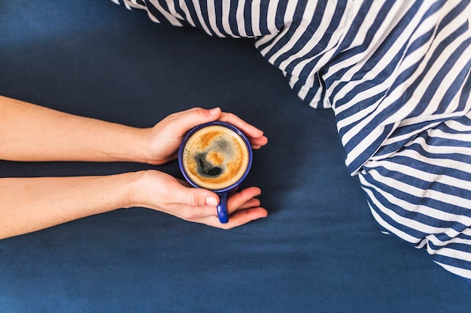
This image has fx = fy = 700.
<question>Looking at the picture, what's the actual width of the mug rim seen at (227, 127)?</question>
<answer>8.4 centimeters</answer>
